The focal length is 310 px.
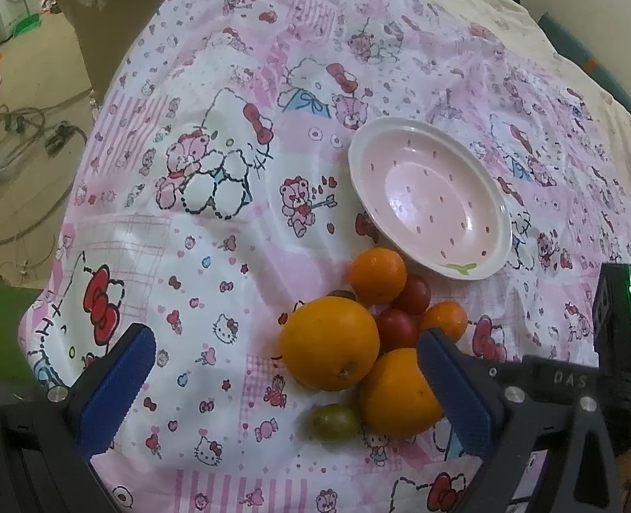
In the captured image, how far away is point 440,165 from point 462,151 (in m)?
0.038

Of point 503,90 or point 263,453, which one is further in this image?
point 503,90

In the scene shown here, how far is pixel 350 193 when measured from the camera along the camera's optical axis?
273mm

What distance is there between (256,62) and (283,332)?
12.03 inches

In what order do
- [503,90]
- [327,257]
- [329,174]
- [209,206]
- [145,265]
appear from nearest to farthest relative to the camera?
[145,265]
[209,206]
[327,257]
[329,174]
[503,90]

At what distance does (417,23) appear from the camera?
1.674ft

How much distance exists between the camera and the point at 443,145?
1.100 ft

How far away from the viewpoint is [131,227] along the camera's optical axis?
0.202m

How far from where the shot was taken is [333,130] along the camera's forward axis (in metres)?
0.296

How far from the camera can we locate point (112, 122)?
0.253m

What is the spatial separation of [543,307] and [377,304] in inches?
8.54

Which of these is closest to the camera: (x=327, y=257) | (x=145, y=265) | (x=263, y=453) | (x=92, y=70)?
(x=263, y=453)

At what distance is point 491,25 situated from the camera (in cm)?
74.8

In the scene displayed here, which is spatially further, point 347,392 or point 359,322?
point 347,392

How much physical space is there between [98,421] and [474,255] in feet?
1.033

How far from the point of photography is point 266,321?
0.677 feet

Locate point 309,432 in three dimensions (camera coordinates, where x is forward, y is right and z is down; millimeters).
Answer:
(183, -1, 117)

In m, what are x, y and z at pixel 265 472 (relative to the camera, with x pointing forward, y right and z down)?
(0.160, -0.028, 0.138)

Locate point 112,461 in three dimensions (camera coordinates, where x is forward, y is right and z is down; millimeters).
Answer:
(130, -120, 131)

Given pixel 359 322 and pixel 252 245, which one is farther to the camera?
pixel 252 245

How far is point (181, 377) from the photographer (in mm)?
168

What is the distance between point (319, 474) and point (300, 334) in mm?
99

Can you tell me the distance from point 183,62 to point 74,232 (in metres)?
0.231
